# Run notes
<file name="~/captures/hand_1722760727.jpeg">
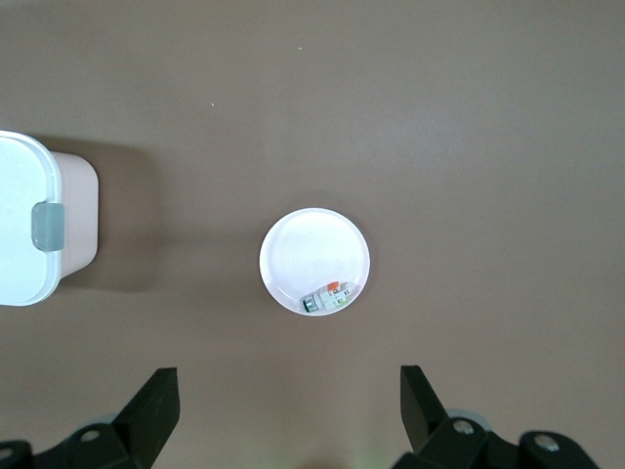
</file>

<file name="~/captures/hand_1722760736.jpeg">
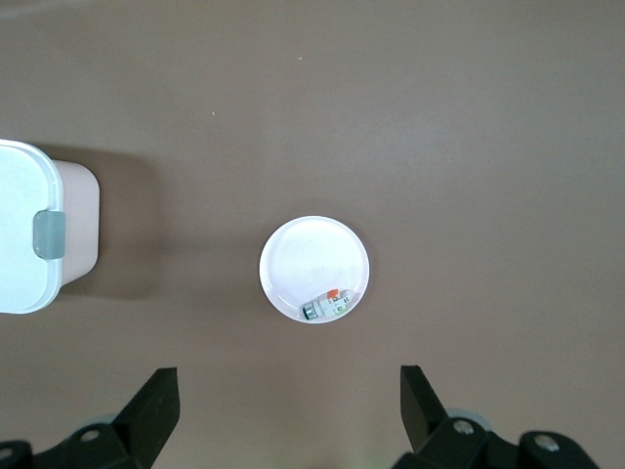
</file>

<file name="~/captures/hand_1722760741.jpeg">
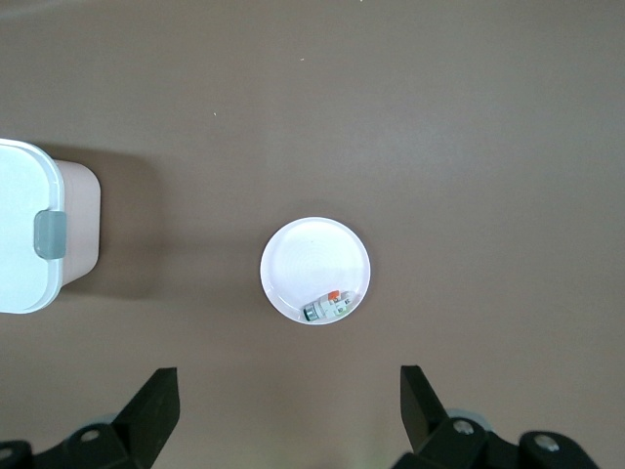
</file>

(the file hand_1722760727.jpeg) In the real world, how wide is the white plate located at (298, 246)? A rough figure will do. 0.19 m
